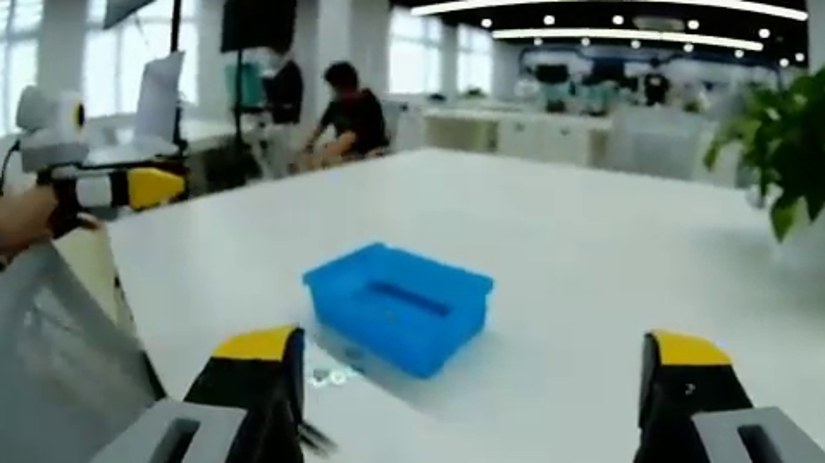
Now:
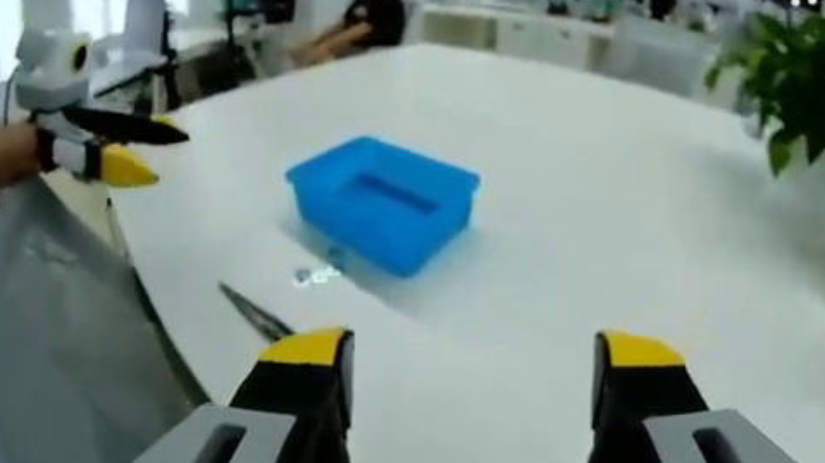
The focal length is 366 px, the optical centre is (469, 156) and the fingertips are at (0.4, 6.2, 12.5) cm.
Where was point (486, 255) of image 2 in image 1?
[503, 356]
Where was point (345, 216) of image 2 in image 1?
[361, 319]
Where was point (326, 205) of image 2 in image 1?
[342, 308]
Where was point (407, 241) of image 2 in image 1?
[424, 344]
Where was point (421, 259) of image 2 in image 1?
[439, 360]
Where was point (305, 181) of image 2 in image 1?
[320, 285]
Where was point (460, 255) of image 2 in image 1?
[478, 357]
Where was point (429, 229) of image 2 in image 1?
[446, 332]
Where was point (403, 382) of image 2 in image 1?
out of view
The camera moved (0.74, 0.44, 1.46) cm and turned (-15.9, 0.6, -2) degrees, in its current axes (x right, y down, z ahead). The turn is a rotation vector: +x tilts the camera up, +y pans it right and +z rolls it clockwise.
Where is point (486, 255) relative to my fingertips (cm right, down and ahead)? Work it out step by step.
In image 1: (503, 356)
Lens distortion: too large to triangulate
Depth by eye ≈ 33.7 cm
Right of the camera ≈ 1.6 cm
Down from the camera ≈ 9.4 cm
Offset = (right, down, depth) - fingertips = (1.6, 9.4, 33.7) - (0.4, 6.2, 12.5) = (1.2, 3.2, 21.2) cm
Between the fingers? no
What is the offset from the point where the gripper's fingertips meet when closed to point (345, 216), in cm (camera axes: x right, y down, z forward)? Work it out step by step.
In image 1: (361, 319)
Lens distortion: too large to triangulate
Depth by eye ≈ 30.8 cm
Right of the camera ≈ -11.0 cm
Down from the camera ≈ 5.3 cm
Offset = (right, down, depth) - fingertips = (-11.0, 5.3, 30.8) - (0.4, 6.2, 12.5) = (-11.4, -0.9, 18.3) cm
Between the fingers? no
